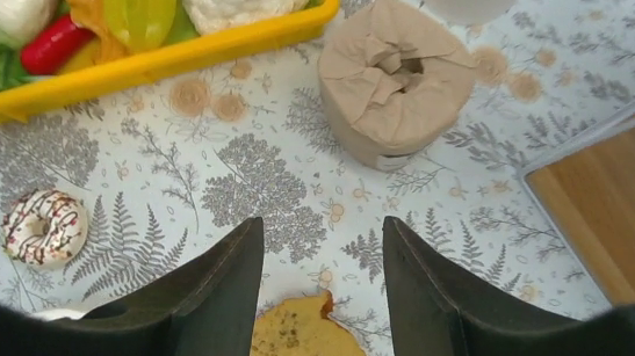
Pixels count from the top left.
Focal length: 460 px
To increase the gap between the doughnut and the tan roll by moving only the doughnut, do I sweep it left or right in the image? Left.
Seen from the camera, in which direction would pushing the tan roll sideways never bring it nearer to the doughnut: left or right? Right.
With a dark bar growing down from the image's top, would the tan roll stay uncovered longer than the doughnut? No.
